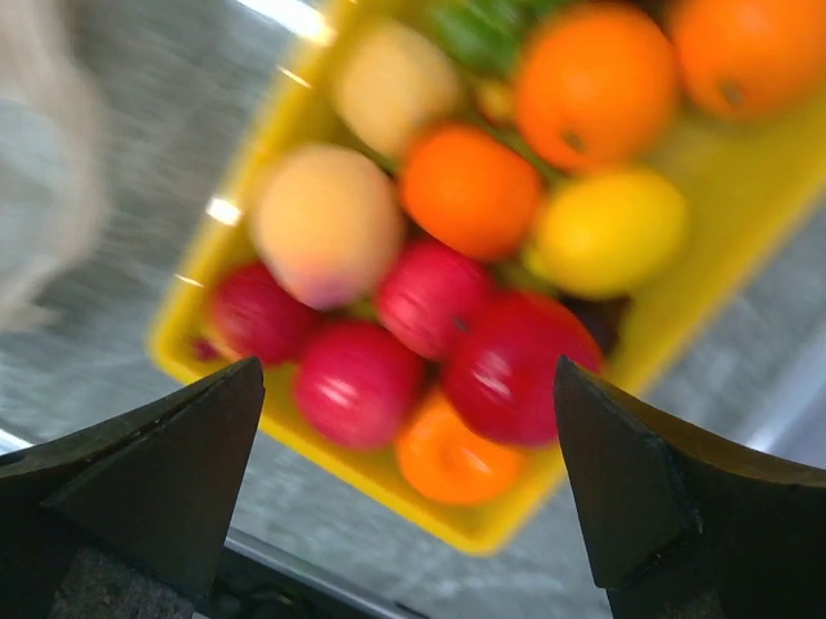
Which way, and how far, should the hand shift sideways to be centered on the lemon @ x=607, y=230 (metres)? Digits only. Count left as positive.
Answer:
-0.094
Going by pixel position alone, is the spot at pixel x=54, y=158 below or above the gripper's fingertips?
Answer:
above
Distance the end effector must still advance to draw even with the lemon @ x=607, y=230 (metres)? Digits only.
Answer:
0.106
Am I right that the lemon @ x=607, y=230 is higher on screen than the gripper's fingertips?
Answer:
yes
